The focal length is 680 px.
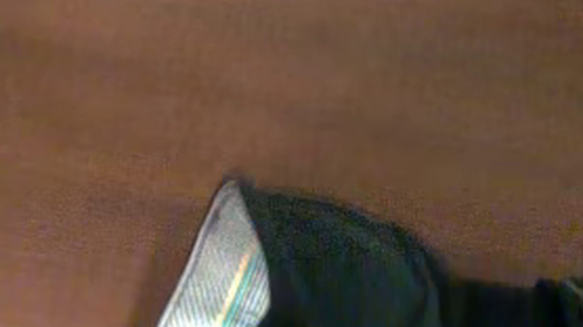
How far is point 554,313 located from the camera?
27.0 cm

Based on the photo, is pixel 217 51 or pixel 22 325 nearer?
pixel 22 325

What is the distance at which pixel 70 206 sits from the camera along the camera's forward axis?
10.38 inches

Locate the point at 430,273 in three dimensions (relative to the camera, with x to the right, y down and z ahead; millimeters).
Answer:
(54, 43, 267)

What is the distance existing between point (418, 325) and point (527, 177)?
0.277ft

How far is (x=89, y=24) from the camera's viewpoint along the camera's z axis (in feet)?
0.958

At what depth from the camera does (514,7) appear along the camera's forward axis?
323 mm

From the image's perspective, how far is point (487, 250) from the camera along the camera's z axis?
0.913 ft

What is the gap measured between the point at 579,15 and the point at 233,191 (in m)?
0.191

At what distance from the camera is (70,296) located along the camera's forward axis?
0.252 metres

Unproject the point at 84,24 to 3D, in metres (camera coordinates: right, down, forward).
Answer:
(-0.089, -0.060, 0.292)

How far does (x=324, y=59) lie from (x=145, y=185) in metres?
0.095

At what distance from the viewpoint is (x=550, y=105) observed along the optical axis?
0.306m

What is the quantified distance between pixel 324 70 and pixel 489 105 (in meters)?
0.075

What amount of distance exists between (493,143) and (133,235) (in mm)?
156

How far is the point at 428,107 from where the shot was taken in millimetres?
298

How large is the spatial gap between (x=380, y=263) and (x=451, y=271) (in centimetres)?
3.1

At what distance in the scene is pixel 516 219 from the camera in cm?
28.5

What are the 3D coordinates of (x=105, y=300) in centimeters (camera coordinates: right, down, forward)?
(-6.8, 5.0, 25.3)
